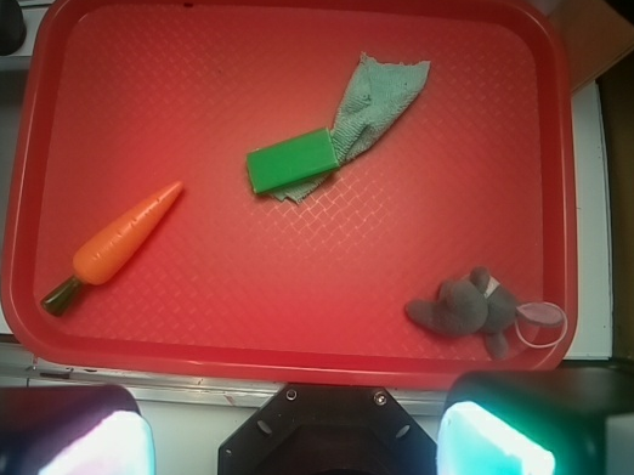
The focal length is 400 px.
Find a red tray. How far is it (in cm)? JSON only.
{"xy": [215, 311], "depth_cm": 29.5}
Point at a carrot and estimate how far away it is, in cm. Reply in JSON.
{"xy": [125, 235], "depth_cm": 28.5}
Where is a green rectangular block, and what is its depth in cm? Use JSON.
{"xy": [293, 162], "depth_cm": 28.7}
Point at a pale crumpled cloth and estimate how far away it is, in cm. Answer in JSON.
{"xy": [381, 103], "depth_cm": 29.8}
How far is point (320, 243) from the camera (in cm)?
29.9
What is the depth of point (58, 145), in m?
0.31
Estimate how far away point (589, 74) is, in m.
0.28
